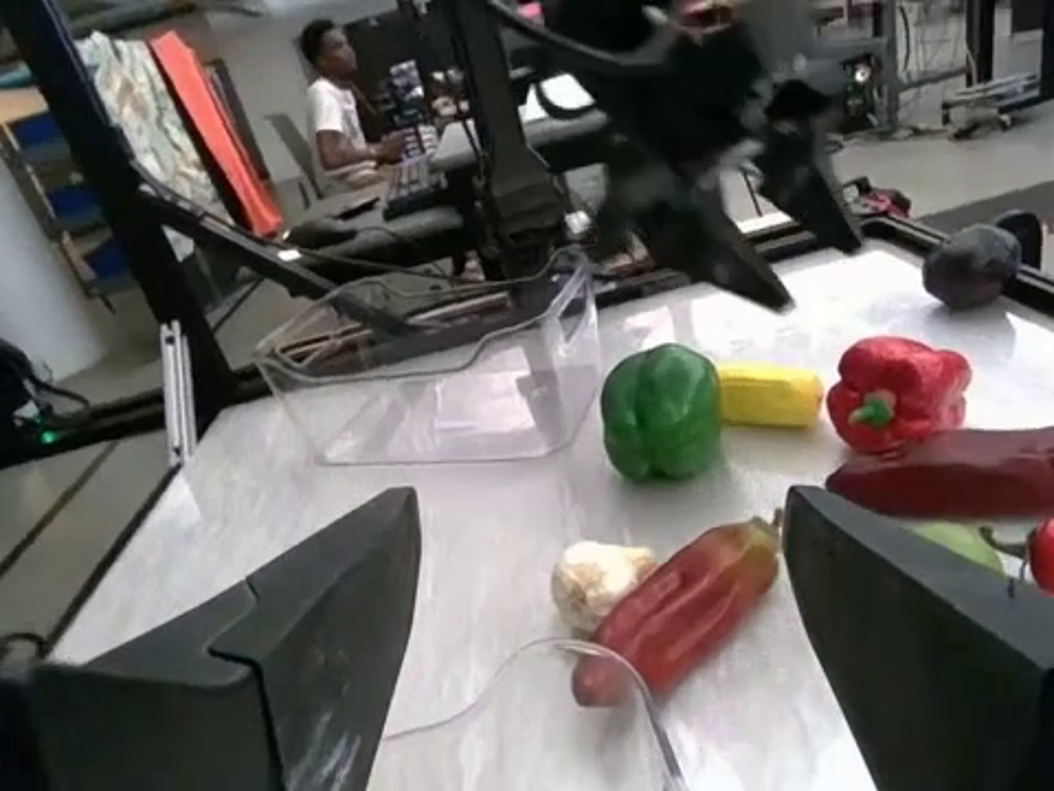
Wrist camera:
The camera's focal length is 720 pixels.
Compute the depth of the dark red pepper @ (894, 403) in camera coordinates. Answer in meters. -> Approximately 0.406 m
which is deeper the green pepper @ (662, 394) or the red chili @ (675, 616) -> The green pepper
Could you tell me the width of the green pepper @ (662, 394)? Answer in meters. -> Approximately 0.073 m
